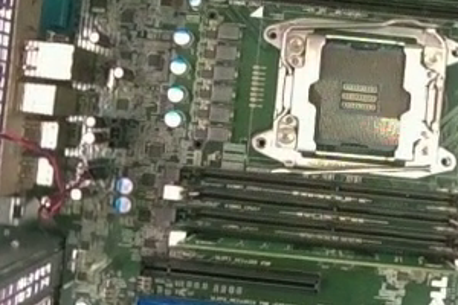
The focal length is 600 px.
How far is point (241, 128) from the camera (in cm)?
31.1
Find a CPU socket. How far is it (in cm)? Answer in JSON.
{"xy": [361, 87], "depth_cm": 30.8}
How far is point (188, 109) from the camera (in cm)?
31.1
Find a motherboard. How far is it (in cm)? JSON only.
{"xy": [296, 110], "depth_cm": 30.6}
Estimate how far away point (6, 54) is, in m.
0.28
